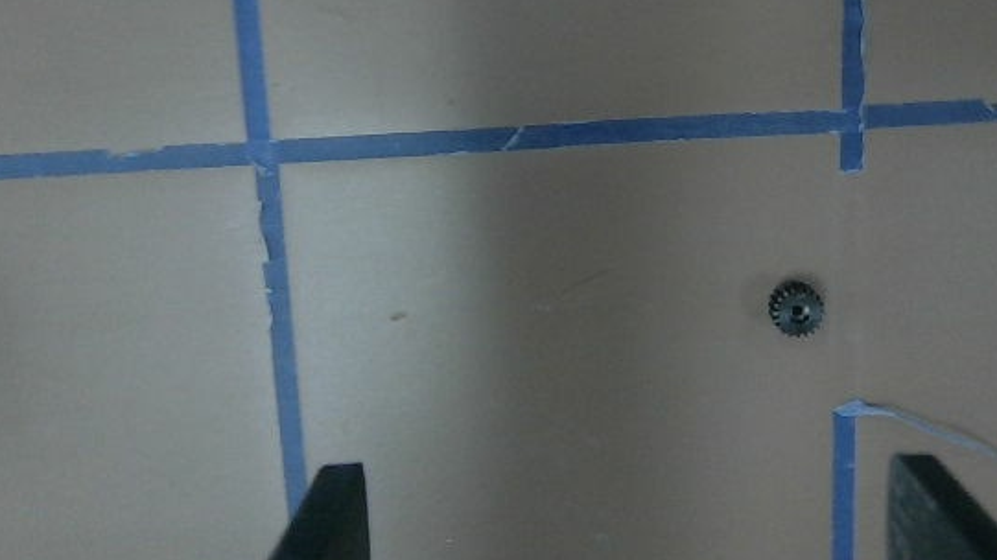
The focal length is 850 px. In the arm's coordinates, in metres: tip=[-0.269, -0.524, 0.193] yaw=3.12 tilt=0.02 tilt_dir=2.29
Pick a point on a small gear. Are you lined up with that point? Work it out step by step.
Small gear: at (797, 306)
Spot straight below the gripper: (581, 247)
Offset right in the picture ~ 0.090 m
Offset up in the picture ~ -0.026 m
Picture right, in the arm's axes = (cos(yaw), sin(yaw)) = (cos(3.12), sin(3.12)) = (-1.000, 0.022)
Picture up, in the arm's axes = (-sin(yaw), cos(yaw)) = (-0.022, -1.000)
Move = offset right * picture right + offset up * picture up = 0.090 * (-1.000, 0.022) + (-0.026) * (-0.022, -1.000) = (-0.089, 0.028) m
New position = tip + move = (-0.269, -0.524) + (-0.089, 0.028) = (-0.358, -0.496) m
Length of the move = sqrt((-0.089)**2 + 0.028**2) = 0.093 m
Lined up (within 0.02 m)? 0.093 >= 0.02, so no
